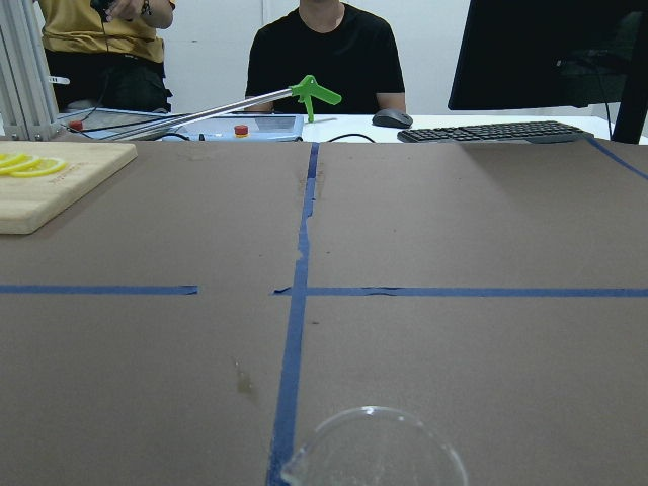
[request] Does the spot at pixel [552, 459] appear closer to the camera than the spot at pixel [525, 320] in this picture? Write 1 for yes and 0 for no.
[reply] 1
[request] Does the spot at pixel [324, 52] appear closer to the camera than the spot at pixel [503, 388] in this picture? Write 1 for yes and 0 for no.
[reply] 0
[request] Does the spot at pixel [190, 145] appear closer to the camera than the spot at pixel [84, 99] in this picture? Write 1 for yes and 0 for no.
[reply] 1
[request] If I'm looking through this camera, how far away is the spot at pixel [471, 156]?
[reply] Looks like 25 inches.
[request] How far are the spot at pixel [525, 320] and the spot at pixel [190, 145] from each other?
[reply] I'd say 21 inches.
